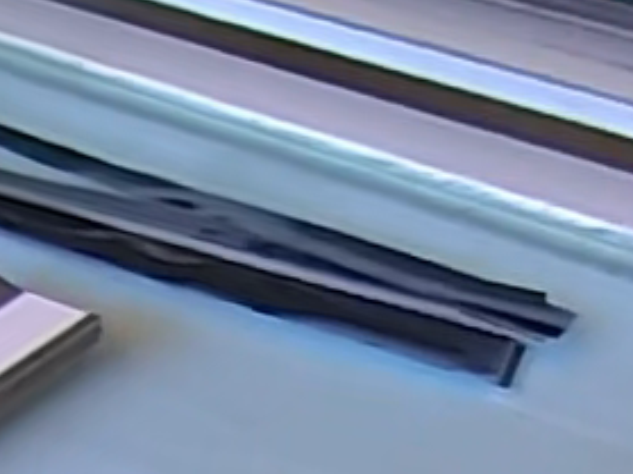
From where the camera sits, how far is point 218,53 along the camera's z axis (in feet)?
3.785

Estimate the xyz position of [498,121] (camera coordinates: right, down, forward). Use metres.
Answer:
(0.136, -0.087, 1.061)

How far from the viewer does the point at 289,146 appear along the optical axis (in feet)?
3.526

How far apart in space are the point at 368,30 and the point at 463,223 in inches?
6.09

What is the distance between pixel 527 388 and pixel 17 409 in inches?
11.52

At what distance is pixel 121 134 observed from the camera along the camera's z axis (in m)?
1.078

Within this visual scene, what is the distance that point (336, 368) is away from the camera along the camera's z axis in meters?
0.797

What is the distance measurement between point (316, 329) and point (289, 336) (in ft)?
0.055

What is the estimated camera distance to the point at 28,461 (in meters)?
0.718

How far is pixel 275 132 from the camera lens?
1088 mm

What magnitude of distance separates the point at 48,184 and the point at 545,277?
34.6 centimetres

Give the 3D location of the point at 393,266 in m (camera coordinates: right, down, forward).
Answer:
(0.049, 0.019, 0.899)

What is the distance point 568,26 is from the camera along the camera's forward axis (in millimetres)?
938

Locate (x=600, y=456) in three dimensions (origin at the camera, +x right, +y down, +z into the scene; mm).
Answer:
(157, 122, 772)

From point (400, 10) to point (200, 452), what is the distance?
1.280 ft

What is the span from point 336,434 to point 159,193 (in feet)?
0.946

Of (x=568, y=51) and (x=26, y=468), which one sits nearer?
(x=26, y=468)

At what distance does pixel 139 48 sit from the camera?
1175mm

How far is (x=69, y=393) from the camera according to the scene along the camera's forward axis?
767 millimetres
